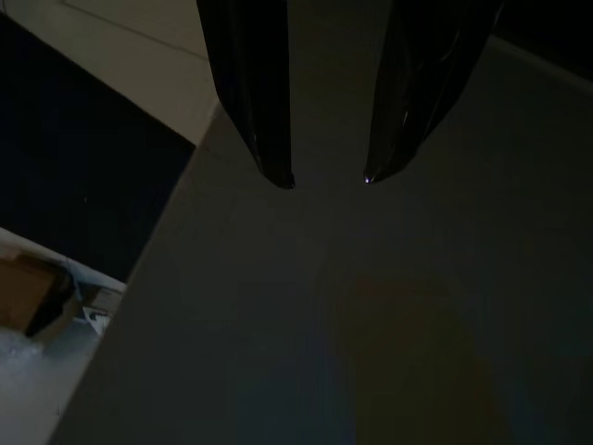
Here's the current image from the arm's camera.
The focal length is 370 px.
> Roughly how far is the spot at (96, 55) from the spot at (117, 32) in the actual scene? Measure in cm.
around 7.8 cm
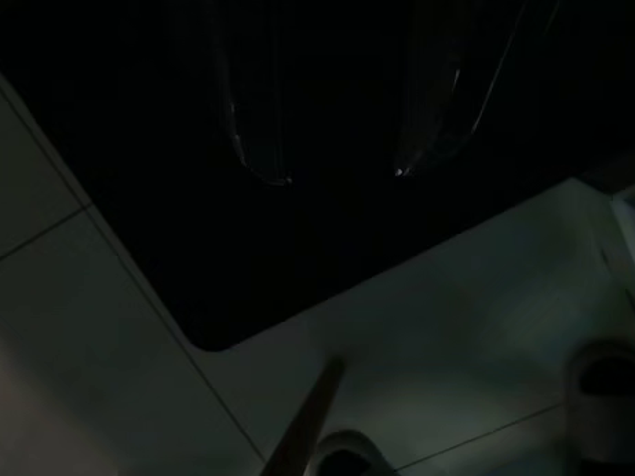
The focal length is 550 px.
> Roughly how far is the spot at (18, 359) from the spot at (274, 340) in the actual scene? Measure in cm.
around 39.0 cm
